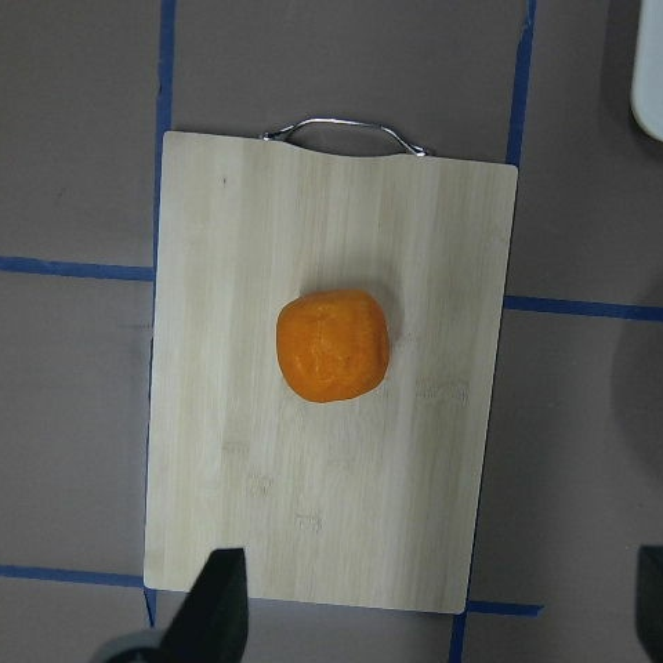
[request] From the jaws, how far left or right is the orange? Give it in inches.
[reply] left 1.8 inches
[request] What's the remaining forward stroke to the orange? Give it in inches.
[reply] ~9.0 inches
